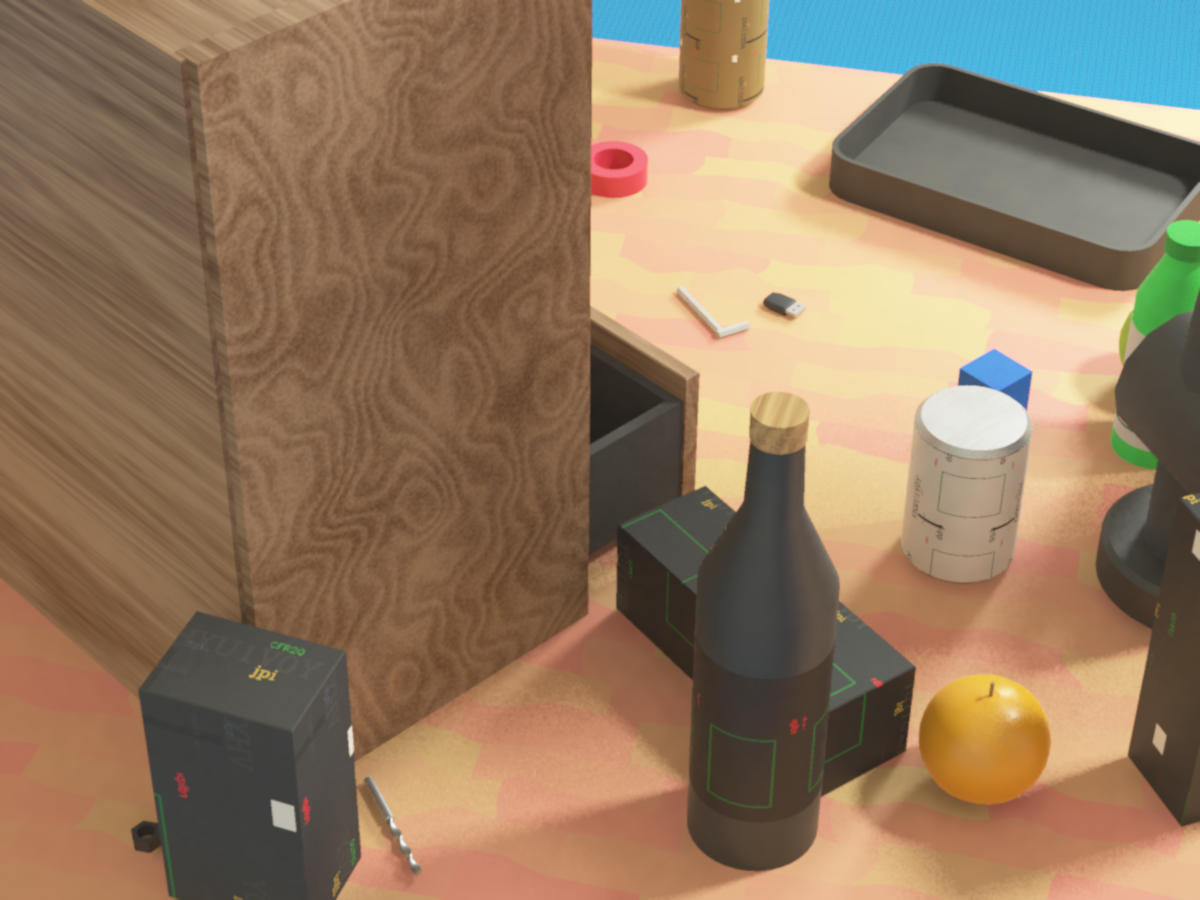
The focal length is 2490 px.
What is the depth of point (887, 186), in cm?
192.8
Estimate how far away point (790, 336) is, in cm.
181.6
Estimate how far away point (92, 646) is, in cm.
153.5
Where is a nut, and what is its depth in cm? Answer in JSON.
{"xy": [145, 831], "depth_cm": 142.7}
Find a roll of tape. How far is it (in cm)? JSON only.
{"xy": [621, 178], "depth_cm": 194.9}
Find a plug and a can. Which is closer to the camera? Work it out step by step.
Plug: pixel (783, 304), depth ≈ 183.4 cm
Can: pixel (965, 484), depth ≈ 154.9 cm
Comparison: 154.9 < 183.4
Answer: can
